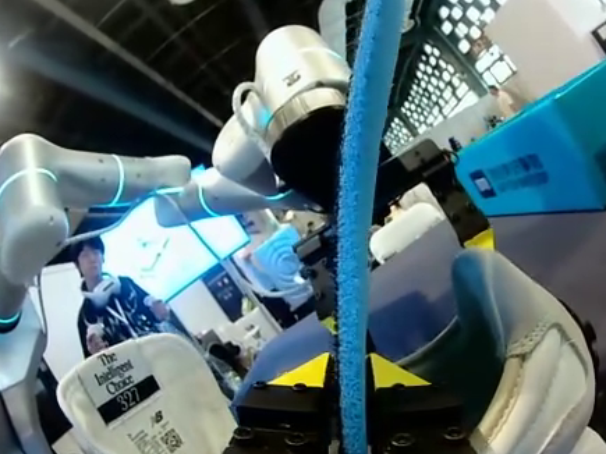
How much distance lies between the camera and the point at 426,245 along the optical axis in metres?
0.644

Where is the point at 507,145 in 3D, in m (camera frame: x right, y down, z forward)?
(0.280, -0.122, 0.326)

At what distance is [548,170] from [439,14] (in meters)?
7.980

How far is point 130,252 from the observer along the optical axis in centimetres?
172.0

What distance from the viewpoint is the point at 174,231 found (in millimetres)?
1810

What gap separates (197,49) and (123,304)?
16.187 ft

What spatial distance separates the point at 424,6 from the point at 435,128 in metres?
3.534

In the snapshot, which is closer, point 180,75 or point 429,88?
point 180,75

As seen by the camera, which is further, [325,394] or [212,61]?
[212,61]

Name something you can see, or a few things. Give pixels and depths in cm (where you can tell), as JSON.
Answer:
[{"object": "blue underside", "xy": [367, 184]}, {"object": "white sneaker", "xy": [520, 339], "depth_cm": 7.0}]

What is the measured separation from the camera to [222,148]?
1.192 feet

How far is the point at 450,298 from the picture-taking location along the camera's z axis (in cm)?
33.1

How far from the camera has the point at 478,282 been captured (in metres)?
0.091

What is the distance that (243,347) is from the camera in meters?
3.882

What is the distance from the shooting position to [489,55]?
16.029 feet

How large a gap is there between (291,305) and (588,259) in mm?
3287

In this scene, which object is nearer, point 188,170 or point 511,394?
point 511,394

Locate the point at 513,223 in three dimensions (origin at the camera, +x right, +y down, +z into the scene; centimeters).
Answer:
(33.1, -1.1, 37.9)
